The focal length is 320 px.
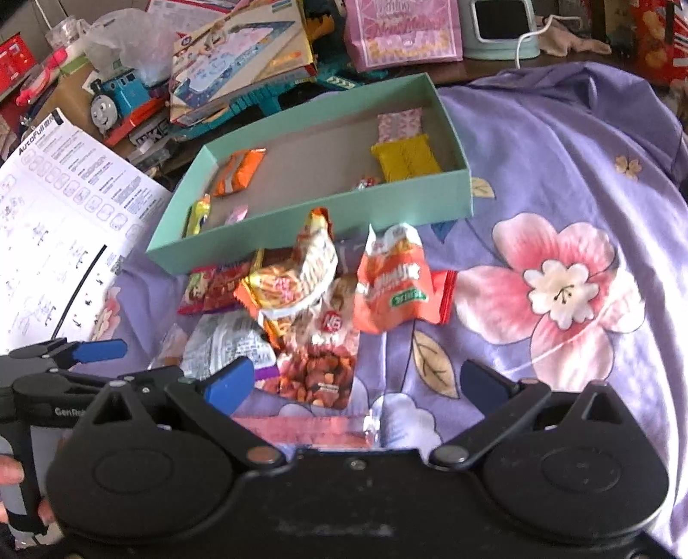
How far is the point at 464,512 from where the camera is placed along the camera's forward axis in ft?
0.13

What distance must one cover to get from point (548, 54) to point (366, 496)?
2.516ft

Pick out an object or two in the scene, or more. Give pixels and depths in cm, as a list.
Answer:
- mint-green box (373, 204): 28.4 cm
- nut bag (320, 366): 25.0 cm
- blue train (114, 99): 50.1 cm
- cloth (559, 171): 28.4 cm
- orange pack (394, 282): 24.8 cm
- pink gift bag (404, 30): 43.3 cm

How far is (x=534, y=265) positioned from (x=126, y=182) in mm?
808

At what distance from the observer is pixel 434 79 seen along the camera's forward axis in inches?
18.61

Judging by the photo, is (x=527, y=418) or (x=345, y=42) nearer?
(x=527, y=418)

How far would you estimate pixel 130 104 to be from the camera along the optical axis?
526mm

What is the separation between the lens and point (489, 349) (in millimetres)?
217

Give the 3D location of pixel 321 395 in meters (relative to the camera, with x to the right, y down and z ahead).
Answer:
(-0.027, 0.085, 0.240)

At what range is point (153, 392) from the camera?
0.07 metres

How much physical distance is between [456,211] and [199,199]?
0.39 meters

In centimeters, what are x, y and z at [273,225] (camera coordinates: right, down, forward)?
(-8.2, -6.0, 30.8)

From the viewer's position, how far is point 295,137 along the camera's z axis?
46.8 centimetres

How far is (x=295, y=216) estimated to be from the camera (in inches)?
11.73

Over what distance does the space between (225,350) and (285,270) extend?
0.285 feet

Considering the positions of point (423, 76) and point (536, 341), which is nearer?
point (536, 341)

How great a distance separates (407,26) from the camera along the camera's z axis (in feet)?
1.40

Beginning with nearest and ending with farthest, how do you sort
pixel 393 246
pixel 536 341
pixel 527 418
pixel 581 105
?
pixel 527 418 < pixel 536 341 < pixel 393 246 < pixel 581 105
